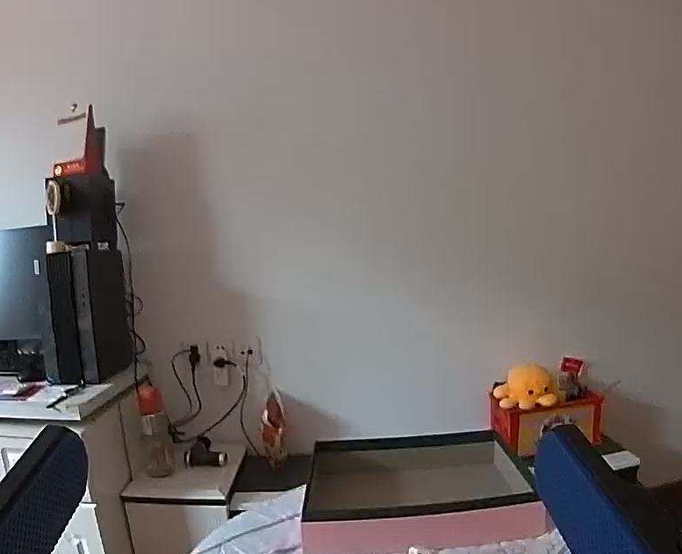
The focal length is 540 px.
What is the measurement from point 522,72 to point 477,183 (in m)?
0.437

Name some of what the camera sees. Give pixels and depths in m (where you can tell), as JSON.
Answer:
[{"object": "open pink box", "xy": [421, 498]}, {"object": "yellow plush", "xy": [535, 397], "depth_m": 1.491}]

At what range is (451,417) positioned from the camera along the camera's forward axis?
169.2cm

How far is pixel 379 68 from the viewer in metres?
1.665

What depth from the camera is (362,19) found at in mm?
1660

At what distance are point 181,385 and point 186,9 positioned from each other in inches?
49.89

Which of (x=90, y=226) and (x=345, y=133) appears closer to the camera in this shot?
(x=90, y=226)

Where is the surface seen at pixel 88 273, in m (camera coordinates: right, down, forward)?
(-0.666, -0.008, 1.323)

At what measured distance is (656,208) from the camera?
5.588ft

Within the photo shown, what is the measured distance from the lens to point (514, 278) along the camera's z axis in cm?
168.9

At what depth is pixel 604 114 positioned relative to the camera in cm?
169.2

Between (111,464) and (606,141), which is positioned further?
(606,141)

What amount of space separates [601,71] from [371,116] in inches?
34.48

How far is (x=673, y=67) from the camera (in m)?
1.698

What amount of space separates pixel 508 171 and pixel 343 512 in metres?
1.389

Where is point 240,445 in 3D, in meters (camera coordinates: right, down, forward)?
(-0.316, 0.537, 1.646)

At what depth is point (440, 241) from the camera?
167.8 cm

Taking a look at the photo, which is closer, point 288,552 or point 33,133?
point 288,552
